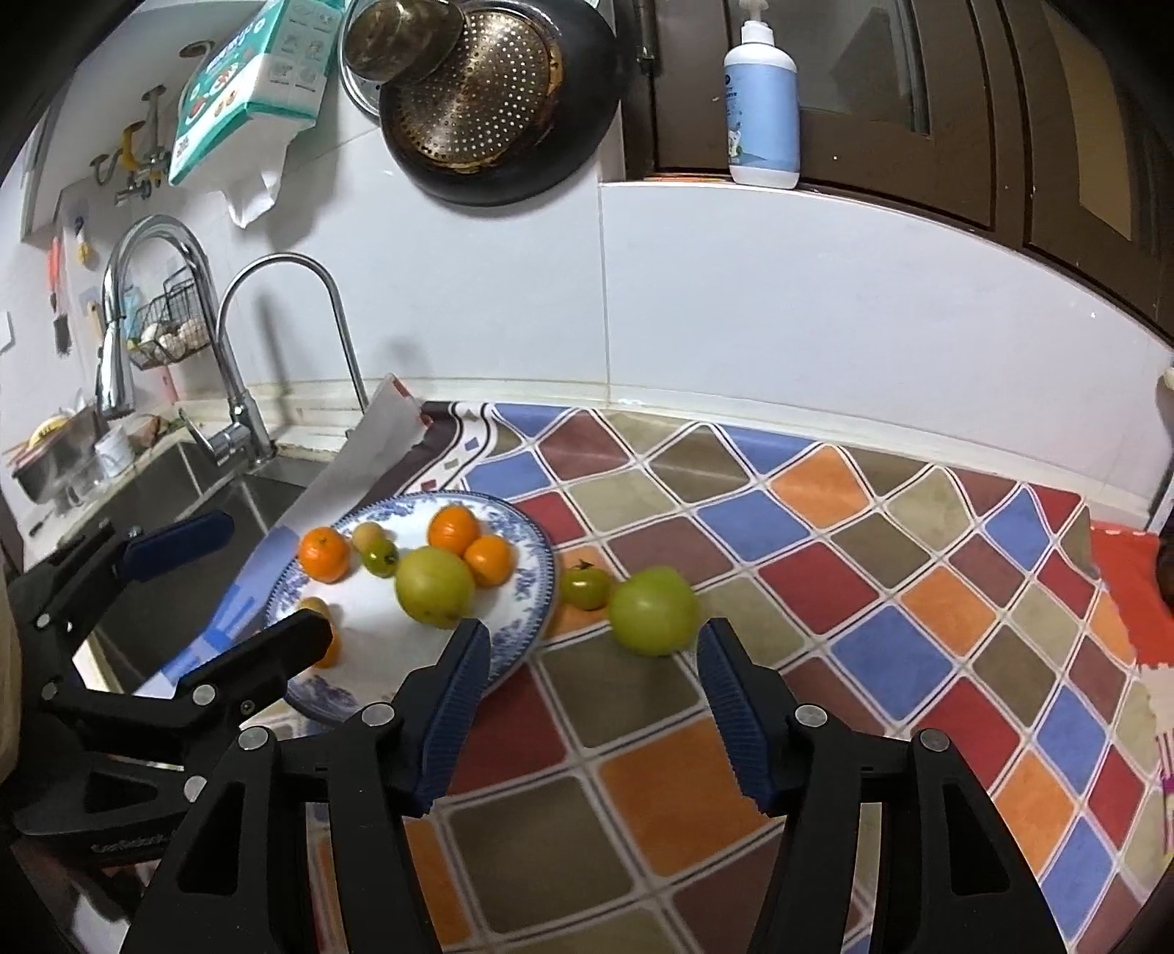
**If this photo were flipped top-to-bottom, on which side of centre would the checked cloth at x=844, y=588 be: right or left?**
Right

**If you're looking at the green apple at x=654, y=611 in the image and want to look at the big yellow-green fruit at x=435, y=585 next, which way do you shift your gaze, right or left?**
Left

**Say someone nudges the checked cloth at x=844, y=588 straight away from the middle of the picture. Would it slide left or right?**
Right

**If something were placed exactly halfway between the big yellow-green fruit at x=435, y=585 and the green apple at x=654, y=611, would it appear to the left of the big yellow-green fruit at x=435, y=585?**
No

